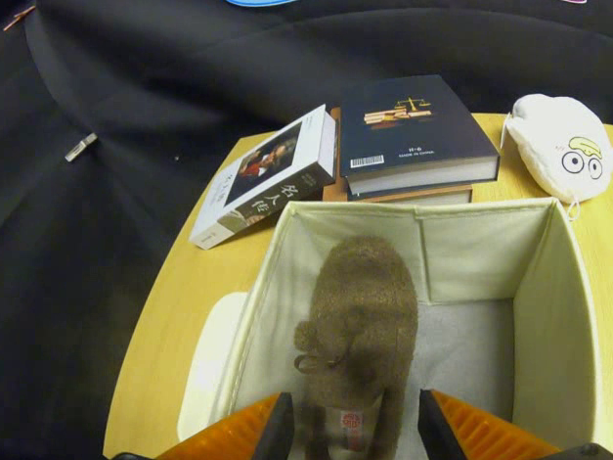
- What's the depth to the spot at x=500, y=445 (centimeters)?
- about 7.0 cm
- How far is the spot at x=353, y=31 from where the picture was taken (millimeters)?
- about 525 mm
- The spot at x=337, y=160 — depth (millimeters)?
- about 399 mm
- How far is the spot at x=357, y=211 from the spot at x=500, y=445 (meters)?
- about 0.184 m
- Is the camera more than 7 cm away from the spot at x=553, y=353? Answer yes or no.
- yes
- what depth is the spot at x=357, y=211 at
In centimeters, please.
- about 22.3 cm
